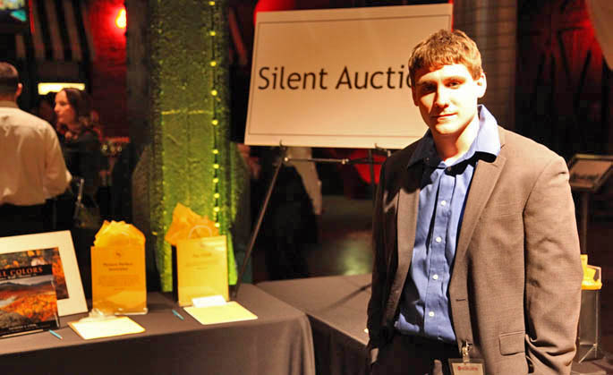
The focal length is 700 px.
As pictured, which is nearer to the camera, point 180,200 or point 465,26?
point 180,200

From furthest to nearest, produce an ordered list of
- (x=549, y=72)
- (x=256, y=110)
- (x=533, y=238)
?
(x=549, y=72) > (x=256, y=110) > (x=533, y=238)

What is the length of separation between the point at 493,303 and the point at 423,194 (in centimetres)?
31

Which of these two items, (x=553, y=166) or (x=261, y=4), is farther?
(x=261, y=4)

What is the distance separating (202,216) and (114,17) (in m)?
1.04

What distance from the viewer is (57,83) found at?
10.6 ft

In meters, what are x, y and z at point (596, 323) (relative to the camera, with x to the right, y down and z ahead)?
(0.91, 0.42, 2.20)

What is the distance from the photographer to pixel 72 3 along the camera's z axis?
10.8 ft

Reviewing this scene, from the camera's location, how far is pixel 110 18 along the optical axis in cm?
334

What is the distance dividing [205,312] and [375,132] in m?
0.95

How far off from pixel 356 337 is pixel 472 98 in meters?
1.11

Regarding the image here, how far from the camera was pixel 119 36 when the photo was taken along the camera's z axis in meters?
3.28

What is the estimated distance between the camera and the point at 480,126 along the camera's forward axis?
1.69m

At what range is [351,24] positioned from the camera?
9.32 feet

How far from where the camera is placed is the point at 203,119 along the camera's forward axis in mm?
3113

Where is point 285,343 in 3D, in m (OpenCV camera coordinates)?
(-0.08, 0.57, 2.57)

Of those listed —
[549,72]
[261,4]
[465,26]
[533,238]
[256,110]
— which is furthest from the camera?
[549,72]

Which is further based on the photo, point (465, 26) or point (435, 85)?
point (465, 26)

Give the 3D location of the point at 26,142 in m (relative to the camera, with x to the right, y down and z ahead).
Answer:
(-1.21, -0.19, 3.04)

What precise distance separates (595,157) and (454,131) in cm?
141

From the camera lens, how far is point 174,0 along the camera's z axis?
9.95 ft

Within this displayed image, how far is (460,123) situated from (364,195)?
890cm

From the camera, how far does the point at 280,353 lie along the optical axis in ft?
8.38
